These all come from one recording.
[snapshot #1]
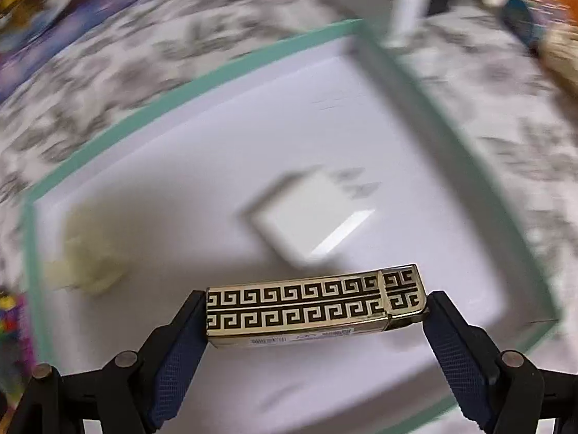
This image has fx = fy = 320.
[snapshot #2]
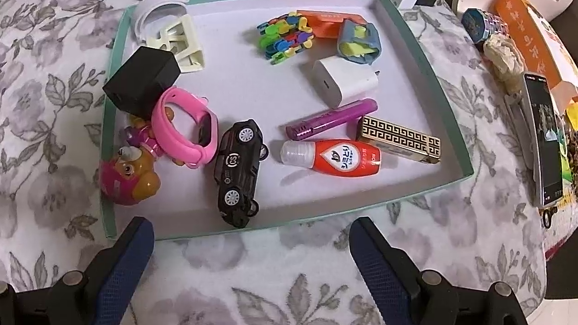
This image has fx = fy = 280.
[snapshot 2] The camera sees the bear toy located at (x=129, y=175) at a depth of 17.3 centimetres.
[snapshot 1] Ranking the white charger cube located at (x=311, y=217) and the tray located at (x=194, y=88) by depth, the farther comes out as the tray.
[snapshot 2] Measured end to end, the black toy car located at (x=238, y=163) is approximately 7.2 centimetres.
